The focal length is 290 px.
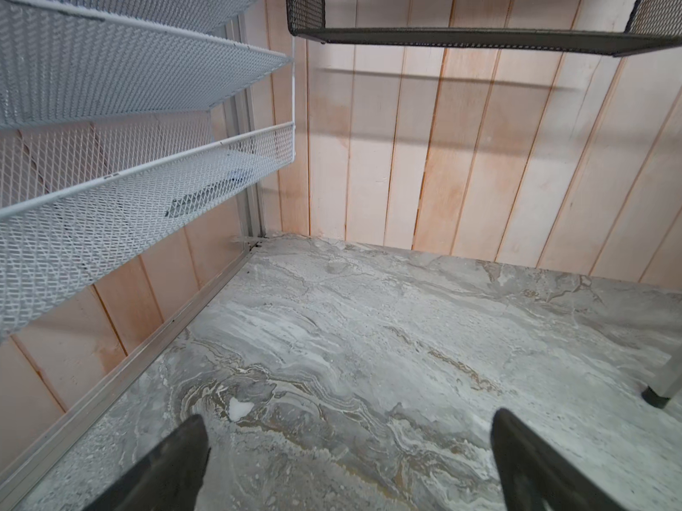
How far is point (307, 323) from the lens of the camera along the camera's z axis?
32.2cm

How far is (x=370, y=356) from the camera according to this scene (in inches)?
11.19

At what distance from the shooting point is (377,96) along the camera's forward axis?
41.7 cm

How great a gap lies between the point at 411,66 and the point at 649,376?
427mm

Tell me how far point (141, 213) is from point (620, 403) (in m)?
0.415

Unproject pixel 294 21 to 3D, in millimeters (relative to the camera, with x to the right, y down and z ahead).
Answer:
(-43, -207, 278)

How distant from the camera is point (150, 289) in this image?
348mm

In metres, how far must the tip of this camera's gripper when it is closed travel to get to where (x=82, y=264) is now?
0.162

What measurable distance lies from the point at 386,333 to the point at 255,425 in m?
0.153

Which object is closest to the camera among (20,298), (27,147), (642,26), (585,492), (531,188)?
(585,492)

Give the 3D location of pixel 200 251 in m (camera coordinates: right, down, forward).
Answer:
(-0.204, -0.004, 0.422)

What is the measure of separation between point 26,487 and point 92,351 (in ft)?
0.400

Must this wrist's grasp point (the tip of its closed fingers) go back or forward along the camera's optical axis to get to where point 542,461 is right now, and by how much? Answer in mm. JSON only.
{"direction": "back", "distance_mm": 26}

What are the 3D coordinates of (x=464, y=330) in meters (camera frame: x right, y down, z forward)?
(0.139, 0.079, 0.317)

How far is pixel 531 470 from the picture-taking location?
0.230 feet

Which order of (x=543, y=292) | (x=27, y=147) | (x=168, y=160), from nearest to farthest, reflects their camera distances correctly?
1. (x=168, y=160)
2. (x=27, y=147)
3. (x=543, y=292)

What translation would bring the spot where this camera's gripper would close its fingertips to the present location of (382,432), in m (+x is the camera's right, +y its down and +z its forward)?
(0.031, 0.077, 0.129)

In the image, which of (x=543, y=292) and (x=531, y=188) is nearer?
(x=543, y=292)

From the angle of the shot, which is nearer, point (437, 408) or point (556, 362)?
point (437, 408)

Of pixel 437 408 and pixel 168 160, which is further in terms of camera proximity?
pixel 437 408

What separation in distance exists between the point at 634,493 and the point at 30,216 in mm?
393

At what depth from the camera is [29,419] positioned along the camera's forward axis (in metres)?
0.245

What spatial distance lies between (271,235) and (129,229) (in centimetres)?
34.9

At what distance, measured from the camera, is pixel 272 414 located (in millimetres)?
233

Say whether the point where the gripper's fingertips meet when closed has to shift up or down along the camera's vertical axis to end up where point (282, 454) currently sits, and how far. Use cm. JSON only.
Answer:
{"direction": "down", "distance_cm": 8.3}

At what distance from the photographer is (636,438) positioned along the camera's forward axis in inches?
8.69

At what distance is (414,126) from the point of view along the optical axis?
42.1cm
